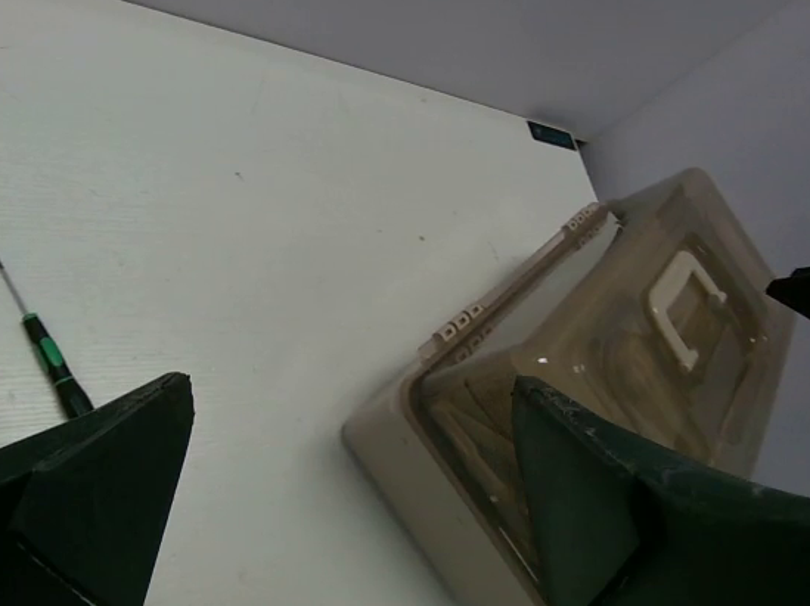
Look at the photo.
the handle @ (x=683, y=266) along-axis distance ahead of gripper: 25 cm.
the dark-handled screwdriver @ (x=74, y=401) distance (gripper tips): 28 cm.
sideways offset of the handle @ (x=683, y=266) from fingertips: 26 cm right.
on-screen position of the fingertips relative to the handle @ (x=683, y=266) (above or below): Below.
